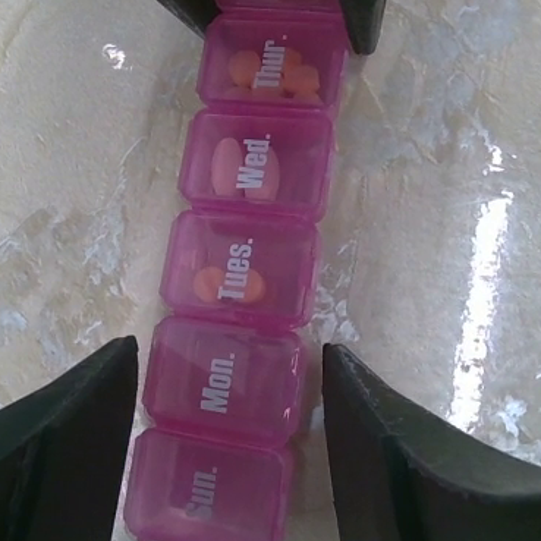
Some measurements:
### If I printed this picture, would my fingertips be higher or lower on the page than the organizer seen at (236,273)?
lower

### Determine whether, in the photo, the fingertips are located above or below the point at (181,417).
above

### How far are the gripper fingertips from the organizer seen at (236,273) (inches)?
0.9

